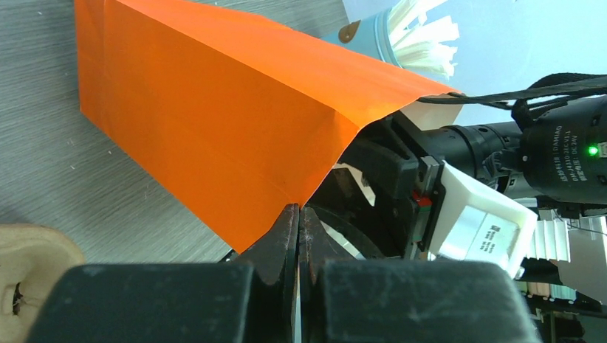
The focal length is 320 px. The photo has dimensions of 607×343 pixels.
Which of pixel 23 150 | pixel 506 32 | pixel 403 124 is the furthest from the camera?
pixel 506 32

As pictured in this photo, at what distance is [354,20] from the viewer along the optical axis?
2.395 ft

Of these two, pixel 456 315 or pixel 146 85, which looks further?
pixel 146 85

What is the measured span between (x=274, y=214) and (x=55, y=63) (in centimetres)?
26.7

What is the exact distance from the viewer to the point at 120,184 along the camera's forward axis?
0.316 meters

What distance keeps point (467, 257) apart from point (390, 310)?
121 mm

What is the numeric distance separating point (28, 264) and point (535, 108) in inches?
14.06

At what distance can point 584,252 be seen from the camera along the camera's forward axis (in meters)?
0.917

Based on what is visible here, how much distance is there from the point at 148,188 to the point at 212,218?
17.6 centimetres

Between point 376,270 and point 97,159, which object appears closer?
point 376,270

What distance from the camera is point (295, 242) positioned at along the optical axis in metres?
0.099

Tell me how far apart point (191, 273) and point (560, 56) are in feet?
2.562

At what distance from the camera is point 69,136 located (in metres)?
0.285

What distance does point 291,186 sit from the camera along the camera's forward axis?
0.151 meters

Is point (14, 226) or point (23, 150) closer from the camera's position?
point (14, 226)

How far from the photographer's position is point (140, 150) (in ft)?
0.772

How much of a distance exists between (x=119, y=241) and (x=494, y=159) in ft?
1.078

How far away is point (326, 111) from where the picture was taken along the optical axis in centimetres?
12.9

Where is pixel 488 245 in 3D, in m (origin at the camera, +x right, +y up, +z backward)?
(0.078, -0.031, -0.134)

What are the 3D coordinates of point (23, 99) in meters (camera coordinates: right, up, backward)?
(-0.233, 0.060, -0.262)

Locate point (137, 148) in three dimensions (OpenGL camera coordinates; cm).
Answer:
(-12.5, 1.7, -23.8)

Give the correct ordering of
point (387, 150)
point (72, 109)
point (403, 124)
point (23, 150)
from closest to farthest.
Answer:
point (387, 150)
point (403, 124)
point (23, 150)
point (72, 109)

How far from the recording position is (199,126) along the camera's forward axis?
0.181m
